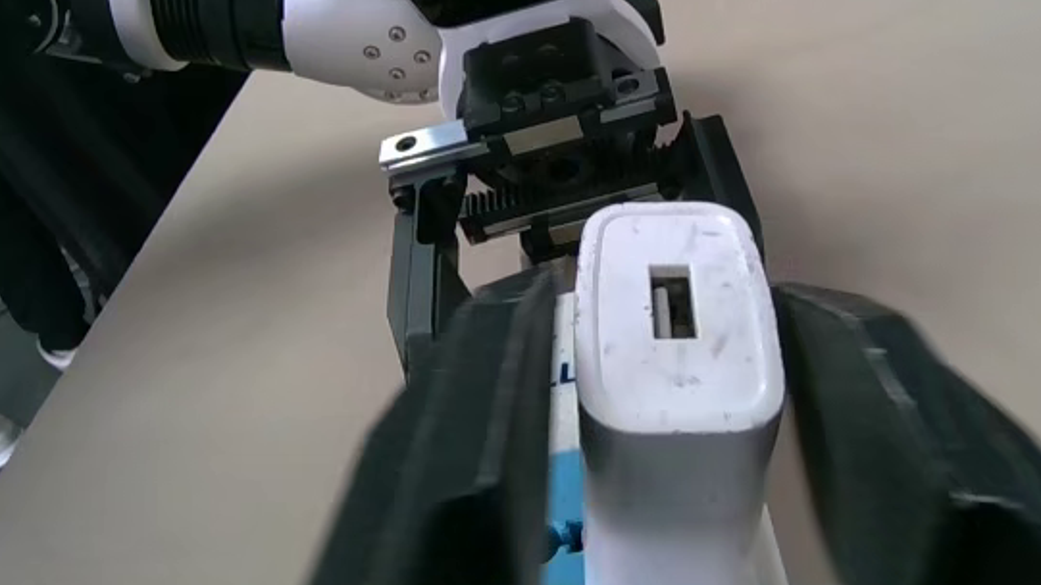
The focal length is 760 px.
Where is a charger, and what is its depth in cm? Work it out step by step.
Pixel: (678, 380)
Endpoints: (580, 428), (778, 428)
Apparent span = 778 − 580 = 198 px
True span ≈ 2.2 cm
Depth = focal length × true span / apparent span = 760 × 2.2 / 198 = 8.4 cm
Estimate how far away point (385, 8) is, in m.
0.249
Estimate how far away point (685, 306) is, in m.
0.096
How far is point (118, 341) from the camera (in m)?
0.265
